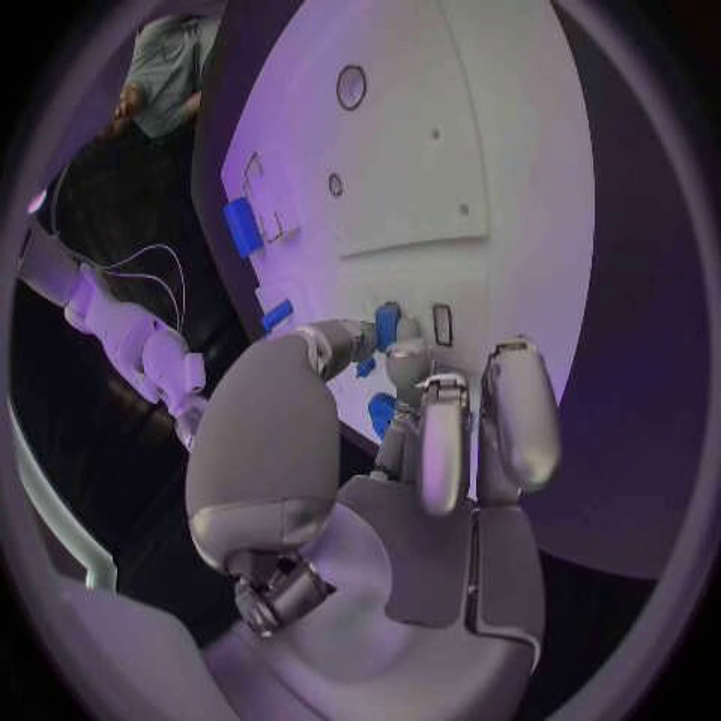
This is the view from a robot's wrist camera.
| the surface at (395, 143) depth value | 8cm |
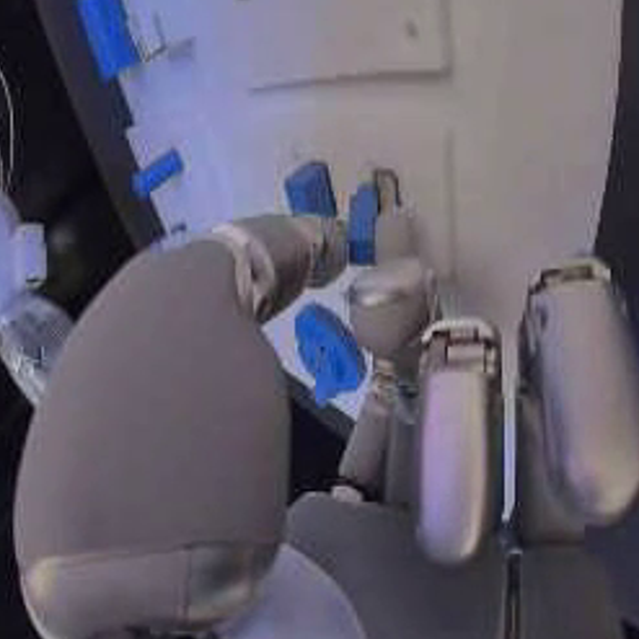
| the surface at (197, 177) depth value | 25cm |
